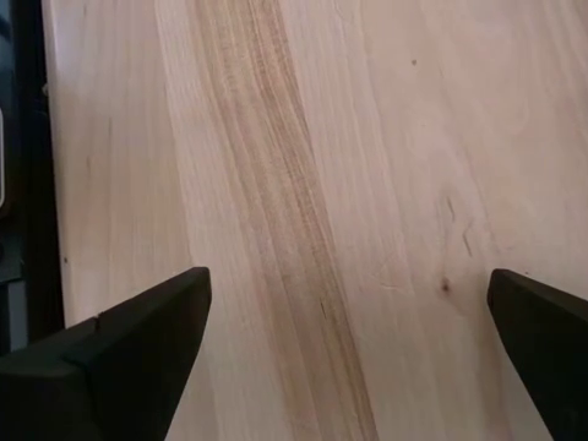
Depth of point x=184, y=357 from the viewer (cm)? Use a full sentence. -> Point x=184, y=357 appears at a camera distance of 9.2 centimetres.
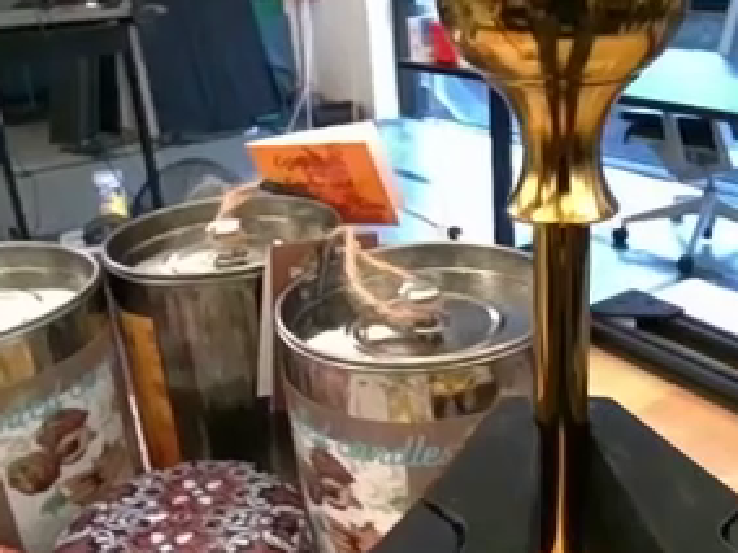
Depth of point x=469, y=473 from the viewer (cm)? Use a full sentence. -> Point x=469, y=473 appears at a camera distance of 8.0 centimetres.
